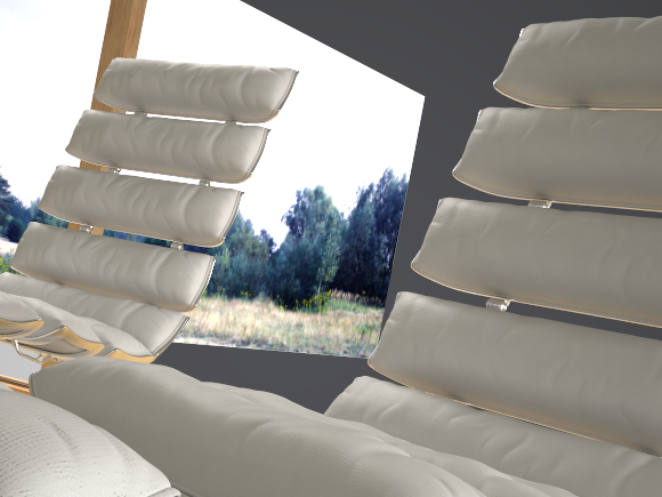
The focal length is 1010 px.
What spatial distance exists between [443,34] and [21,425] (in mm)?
2280

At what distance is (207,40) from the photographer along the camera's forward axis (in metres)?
2.82

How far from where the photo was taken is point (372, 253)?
2605mm

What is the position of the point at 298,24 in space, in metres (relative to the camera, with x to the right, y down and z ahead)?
(-0.09, -0.60, 2.73)

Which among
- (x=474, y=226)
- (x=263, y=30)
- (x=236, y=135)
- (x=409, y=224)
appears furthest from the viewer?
(x=263, y=30)

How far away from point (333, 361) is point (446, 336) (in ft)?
4.23

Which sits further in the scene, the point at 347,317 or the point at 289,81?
the point at 347,317

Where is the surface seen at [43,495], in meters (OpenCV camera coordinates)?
(-0.12, 0.10, 0.41)

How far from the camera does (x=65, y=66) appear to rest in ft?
63.9

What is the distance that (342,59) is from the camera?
2683mm

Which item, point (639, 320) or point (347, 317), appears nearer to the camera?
point (639, 320)

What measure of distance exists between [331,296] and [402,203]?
301mm

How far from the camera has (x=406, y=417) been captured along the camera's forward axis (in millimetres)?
1280

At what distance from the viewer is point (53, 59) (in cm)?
1920

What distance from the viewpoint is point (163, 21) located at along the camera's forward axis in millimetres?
2874

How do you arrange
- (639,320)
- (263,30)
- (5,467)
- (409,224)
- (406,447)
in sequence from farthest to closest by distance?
1. (263,30)
2. (409,224)
3. (639,320)
4. (406,447)
5. (5,467)

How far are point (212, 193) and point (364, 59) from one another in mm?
706

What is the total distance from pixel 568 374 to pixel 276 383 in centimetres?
152

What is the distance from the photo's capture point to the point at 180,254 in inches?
84.1

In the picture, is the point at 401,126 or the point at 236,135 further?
the point at 401,126

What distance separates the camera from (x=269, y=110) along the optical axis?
7.40ft

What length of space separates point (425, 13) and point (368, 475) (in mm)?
2030

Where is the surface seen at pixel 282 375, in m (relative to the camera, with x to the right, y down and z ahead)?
(-0.13, 0.33, 2.66)
